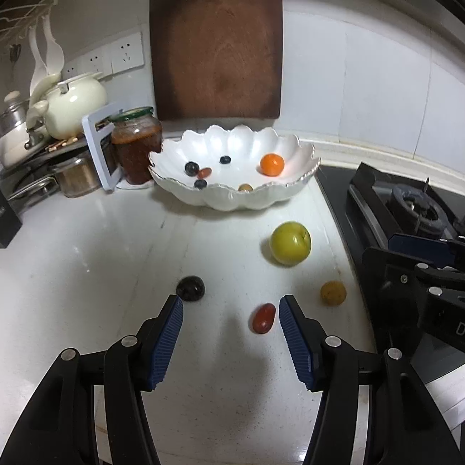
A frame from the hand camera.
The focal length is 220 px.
To move the view from the orange fruit at pixel (272, 164) over to the dark round fruit at pixel (190, 289), should the camera pan left or right? -> left
If a scanner read the photo column by column starting from the right, which would it reach first: the dark round fruit at pixel (190, 289) or the orange fruit at pixel (272, 164)? -> the orange fruit
If the photo is trimmed a little at a time from the bottom, which of the green-lidded jar at pixel (136, 134) or the dark round fruit at pixel (190, 289) gets cut off first? -> the dark round fruit
